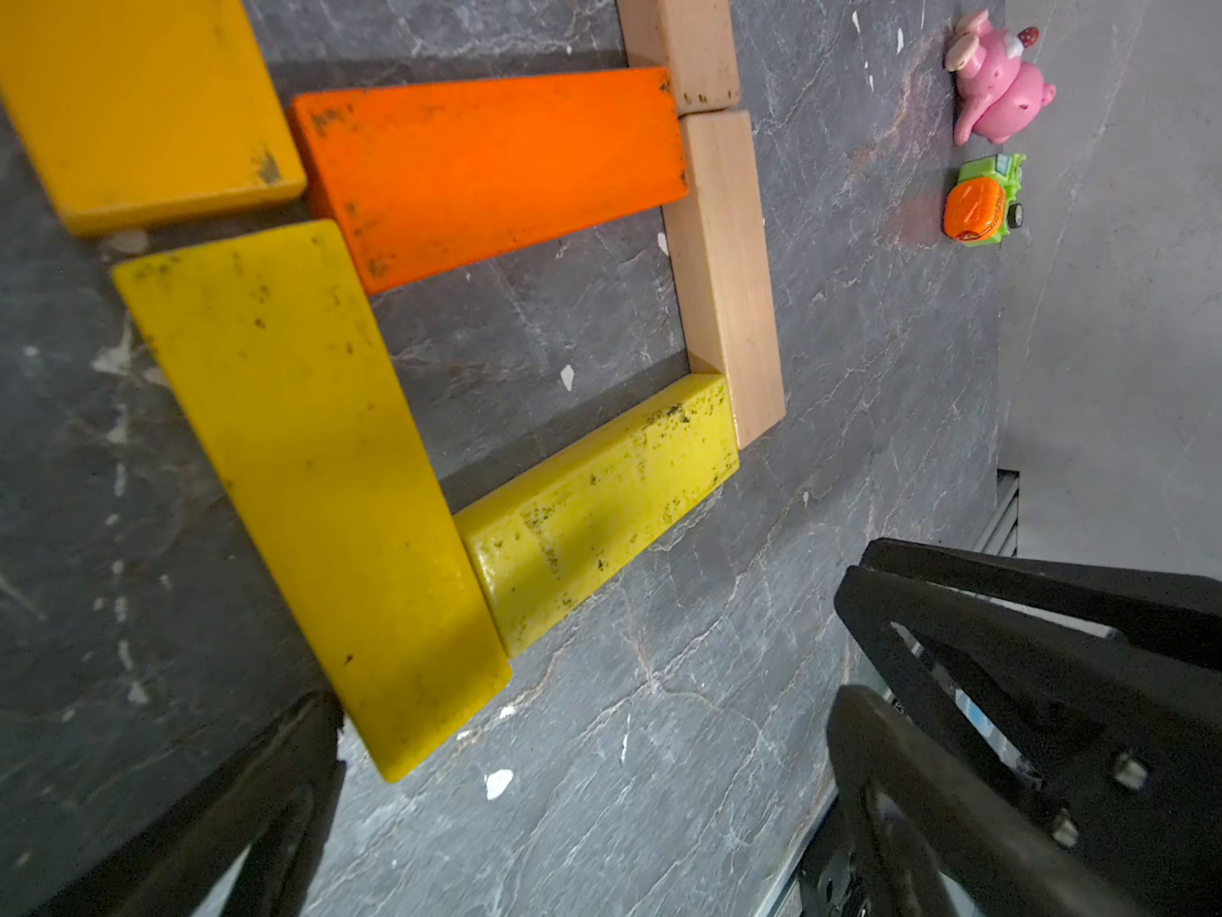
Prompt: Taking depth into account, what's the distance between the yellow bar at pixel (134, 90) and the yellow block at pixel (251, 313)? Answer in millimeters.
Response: about 27 mm

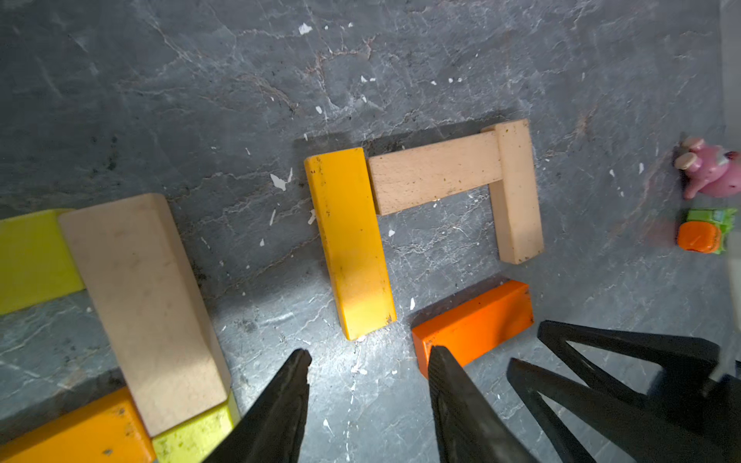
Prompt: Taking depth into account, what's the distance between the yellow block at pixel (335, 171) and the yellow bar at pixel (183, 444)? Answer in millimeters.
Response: about 129 mm

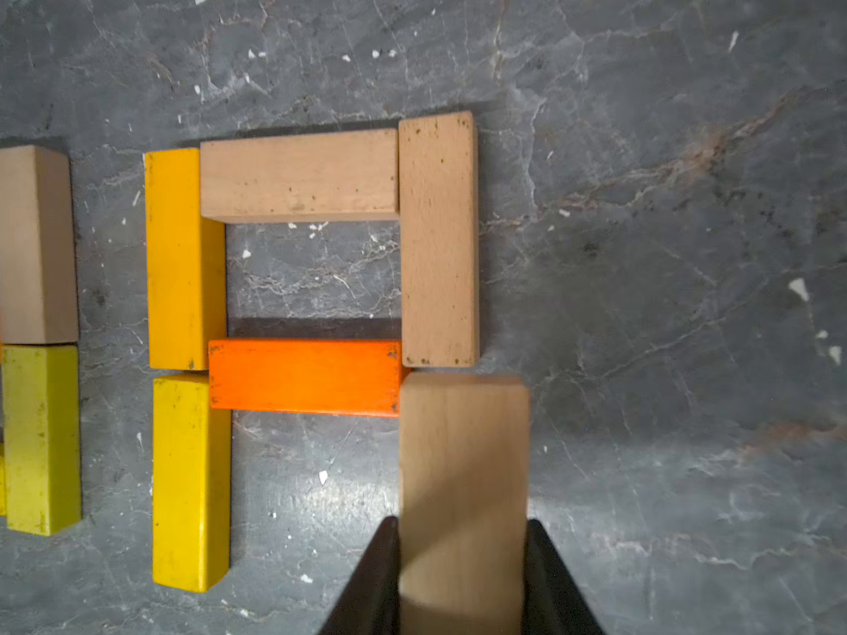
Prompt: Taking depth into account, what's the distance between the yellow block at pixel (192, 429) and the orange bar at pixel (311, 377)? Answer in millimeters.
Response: about 64 mm

